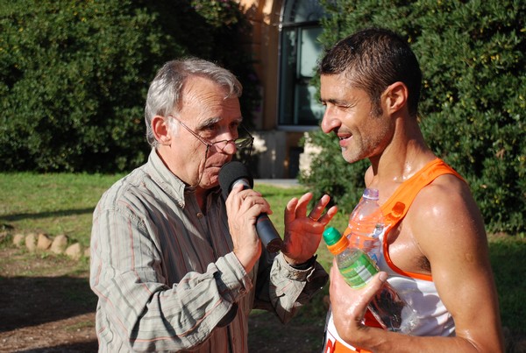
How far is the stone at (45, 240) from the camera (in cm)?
874.2
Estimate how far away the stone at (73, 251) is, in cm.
849.2
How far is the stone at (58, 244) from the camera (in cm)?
865.2
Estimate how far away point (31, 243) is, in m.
8.80
